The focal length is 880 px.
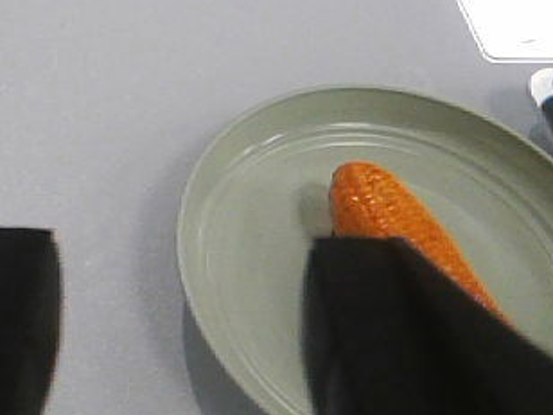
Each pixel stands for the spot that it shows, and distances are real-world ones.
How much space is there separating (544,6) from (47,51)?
313 millimetres

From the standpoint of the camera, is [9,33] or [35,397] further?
[9,33]

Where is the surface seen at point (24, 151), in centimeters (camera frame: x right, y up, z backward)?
(-12.4, 2.7, -42.5)

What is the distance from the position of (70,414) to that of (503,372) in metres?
0.289

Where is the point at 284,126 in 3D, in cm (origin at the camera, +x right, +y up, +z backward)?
(0.4, 4.0, -43.5)

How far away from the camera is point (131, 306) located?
383mm

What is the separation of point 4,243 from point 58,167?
1.067 feet

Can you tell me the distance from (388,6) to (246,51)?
0.341 feet

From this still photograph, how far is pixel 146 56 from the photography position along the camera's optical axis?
48.1 cm

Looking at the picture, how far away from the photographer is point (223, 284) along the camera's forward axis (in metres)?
0.383

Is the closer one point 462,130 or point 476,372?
point 476,372

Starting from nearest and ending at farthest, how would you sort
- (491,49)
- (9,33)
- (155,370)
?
(155,370), (9,33), (491,49)

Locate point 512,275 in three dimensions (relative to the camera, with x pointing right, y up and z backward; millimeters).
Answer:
(106, -29, -420)

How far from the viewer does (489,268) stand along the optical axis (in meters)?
0.420

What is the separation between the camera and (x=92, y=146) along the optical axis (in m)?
0.434

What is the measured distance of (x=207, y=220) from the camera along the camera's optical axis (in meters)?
0.396

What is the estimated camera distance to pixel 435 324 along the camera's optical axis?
0.319 ft

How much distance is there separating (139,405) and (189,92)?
0.177 meters

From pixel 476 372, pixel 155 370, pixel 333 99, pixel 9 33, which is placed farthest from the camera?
pixel 9 33

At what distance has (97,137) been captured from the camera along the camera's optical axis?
0.438 m

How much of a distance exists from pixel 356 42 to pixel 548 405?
44.9cm

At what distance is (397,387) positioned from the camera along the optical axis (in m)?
0.093

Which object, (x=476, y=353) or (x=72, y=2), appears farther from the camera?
(x=72, y=2)
